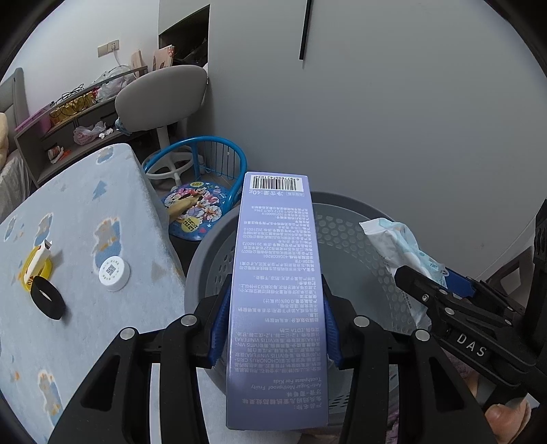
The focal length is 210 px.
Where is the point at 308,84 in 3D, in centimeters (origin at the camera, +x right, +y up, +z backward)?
(6.9, 31.1, -35.5)

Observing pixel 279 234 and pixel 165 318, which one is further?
pixel 165 318

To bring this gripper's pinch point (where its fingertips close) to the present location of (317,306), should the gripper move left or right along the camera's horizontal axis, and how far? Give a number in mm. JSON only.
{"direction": "right", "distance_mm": 20}

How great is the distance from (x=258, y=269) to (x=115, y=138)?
3.903ft

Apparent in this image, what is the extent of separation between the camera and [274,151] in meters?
0.556

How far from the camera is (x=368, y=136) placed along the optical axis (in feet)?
1.051

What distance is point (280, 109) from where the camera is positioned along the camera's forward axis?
1.482ft

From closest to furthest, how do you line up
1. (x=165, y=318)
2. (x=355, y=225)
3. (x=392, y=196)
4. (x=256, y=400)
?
(x=256, y=400) → (x=165, y=318) → (x=355, y=225) → (x=392, y=196)

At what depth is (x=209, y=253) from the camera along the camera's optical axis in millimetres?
189

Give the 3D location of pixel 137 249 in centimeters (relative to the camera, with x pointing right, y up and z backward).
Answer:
(-15.9, -1.9, -20.7)

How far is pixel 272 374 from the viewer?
0.237ft

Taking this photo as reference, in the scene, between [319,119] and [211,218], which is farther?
[211,218]

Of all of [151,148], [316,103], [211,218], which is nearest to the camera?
[316,103]

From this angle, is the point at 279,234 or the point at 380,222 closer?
the point at 279,234

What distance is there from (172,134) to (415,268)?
1.532 metres

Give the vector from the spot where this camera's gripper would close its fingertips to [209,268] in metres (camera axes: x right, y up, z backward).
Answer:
(-0.061, 0.002, -0.058)

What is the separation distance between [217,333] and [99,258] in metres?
0.224

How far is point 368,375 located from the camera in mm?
50

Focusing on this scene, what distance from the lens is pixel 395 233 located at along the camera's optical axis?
14.5 centimetres

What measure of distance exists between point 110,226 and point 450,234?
524mm

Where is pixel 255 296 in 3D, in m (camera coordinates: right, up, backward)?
(-0.009, -0.029, -0.092)

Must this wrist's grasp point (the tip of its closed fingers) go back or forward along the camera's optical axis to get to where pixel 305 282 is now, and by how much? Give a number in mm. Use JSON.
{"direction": "back", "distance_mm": 33}

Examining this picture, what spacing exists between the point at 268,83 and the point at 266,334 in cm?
54.9

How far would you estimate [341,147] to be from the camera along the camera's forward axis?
37.9 centimetres

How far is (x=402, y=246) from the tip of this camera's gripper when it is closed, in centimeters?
10.2

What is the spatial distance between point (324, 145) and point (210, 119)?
1.964 feet

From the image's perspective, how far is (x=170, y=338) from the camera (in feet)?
0.207
